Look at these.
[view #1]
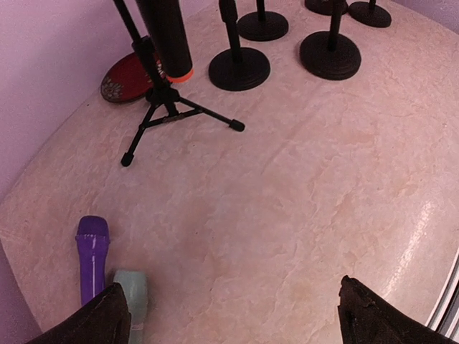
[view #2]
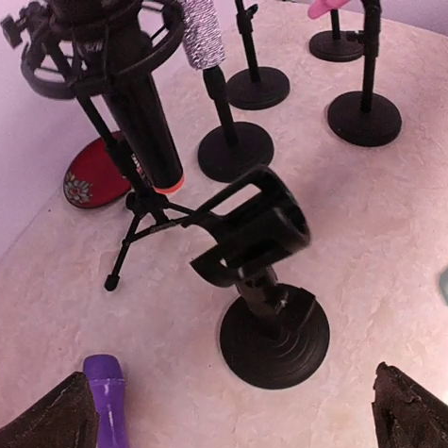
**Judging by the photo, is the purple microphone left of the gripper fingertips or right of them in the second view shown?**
left

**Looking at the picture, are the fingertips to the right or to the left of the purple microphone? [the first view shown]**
right

